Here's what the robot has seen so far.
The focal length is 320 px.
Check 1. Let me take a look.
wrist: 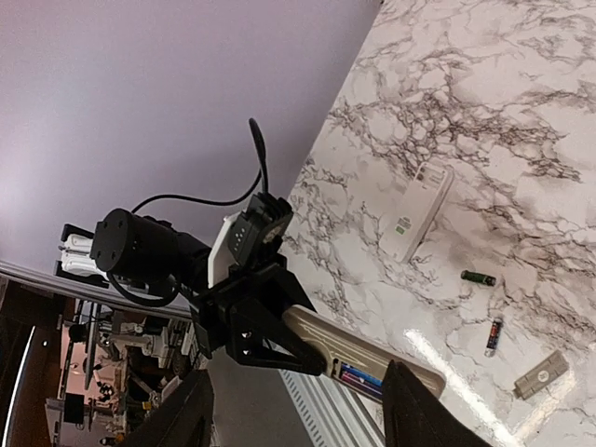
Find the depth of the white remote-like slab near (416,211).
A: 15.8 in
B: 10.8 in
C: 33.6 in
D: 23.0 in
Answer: A
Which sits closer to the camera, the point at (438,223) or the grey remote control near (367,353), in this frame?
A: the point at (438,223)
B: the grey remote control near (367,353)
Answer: B
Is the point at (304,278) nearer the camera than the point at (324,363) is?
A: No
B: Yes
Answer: A
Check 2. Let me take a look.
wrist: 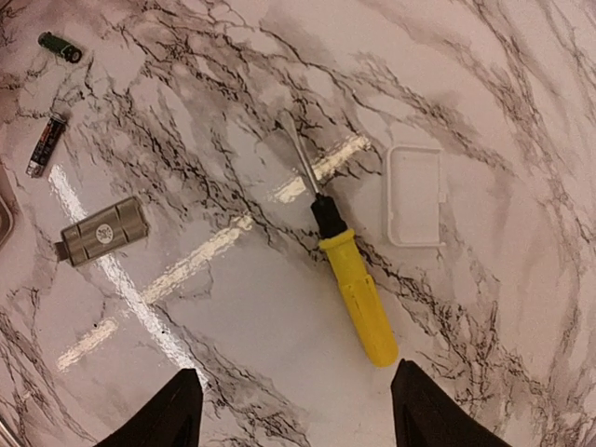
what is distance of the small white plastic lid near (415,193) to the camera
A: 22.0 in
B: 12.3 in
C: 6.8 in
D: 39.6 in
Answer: C
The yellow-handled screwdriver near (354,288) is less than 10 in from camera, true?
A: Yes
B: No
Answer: A
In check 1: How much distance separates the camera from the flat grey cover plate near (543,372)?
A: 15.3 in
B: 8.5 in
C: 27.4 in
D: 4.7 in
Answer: B
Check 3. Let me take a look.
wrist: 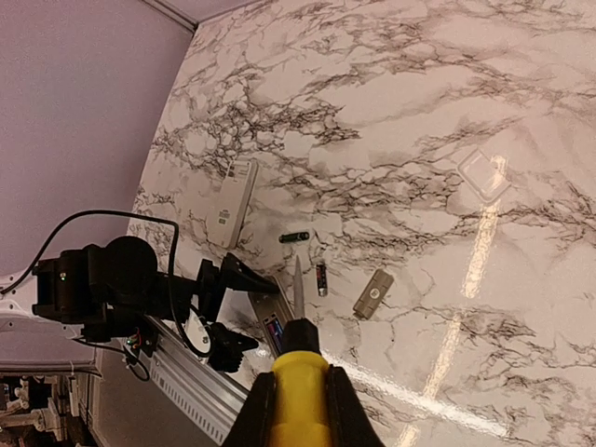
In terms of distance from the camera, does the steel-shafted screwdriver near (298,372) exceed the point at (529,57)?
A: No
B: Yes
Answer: A
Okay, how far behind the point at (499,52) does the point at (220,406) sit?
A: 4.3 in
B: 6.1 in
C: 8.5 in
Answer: B
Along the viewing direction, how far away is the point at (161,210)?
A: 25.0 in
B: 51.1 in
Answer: A
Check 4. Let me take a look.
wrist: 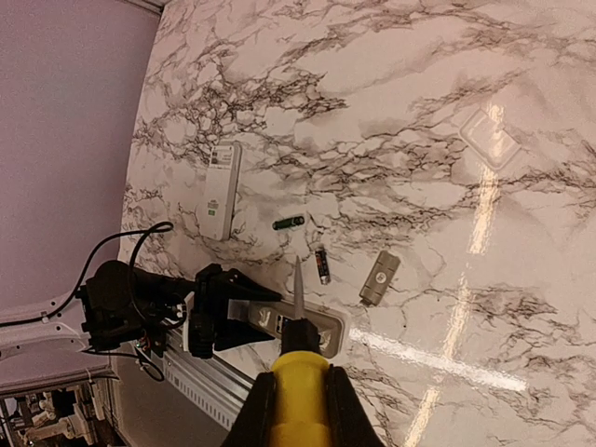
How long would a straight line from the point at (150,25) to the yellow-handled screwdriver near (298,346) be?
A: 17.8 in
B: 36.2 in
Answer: B
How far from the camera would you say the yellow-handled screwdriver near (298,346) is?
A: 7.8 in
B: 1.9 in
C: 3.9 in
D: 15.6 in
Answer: C
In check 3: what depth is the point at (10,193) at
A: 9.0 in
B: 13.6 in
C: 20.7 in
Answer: C
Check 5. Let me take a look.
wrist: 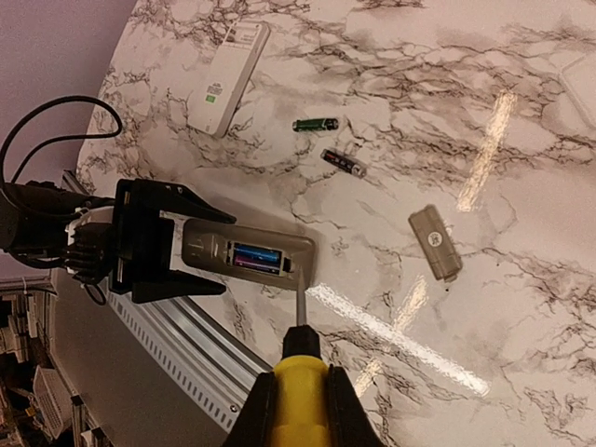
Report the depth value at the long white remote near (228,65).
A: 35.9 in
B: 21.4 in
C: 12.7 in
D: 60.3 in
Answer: C
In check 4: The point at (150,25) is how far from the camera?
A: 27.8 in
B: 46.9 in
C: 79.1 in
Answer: A
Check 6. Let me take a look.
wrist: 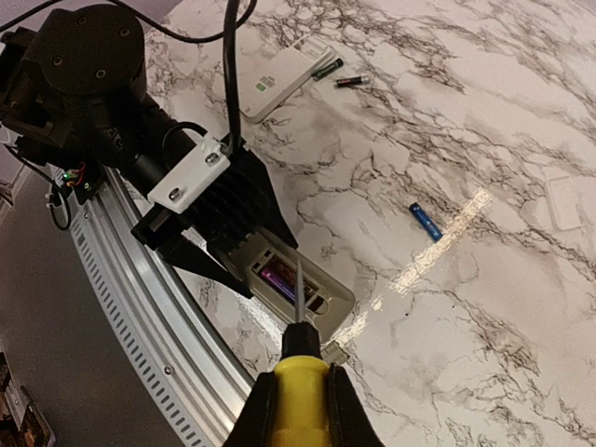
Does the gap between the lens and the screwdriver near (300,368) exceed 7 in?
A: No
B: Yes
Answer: A
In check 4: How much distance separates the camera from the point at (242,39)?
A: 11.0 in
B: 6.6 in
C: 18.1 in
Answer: C
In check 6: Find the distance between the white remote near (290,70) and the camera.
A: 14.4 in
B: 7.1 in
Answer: A
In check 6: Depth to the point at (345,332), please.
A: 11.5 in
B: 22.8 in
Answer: A
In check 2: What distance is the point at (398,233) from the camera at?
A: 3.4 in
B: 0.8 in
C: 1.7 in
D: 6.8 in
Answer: D
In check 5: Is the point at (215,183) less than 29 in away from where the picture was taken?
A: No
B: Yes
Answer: B
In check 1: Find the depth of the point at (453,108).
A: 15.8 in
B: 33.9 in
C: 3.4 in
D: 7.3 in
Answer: A
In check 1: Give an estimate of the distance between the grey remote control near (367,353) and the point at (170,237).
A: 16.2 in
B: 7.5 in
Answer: B
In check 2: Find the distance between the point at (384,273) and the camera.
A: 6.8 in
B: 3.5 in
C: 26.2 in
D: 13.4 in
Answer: A
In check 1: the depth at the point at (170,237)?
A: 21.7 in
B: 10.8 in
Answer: B
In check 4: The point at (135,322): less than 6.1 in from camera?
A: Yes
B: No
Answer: B
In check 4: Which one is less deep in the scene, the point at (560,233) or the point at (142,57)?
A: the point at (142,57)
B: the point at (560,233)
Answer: B
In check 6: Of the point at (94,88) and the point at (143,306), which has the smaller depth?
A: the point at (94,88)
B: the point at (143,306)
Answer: A
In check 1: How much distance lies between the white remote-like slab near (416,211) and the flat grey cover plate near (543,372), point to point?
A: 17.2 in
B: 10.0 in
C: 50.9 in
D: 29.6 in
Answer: B
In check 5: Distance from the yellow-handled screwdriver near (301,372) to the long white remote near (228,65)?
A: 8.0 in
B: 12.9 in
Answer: B
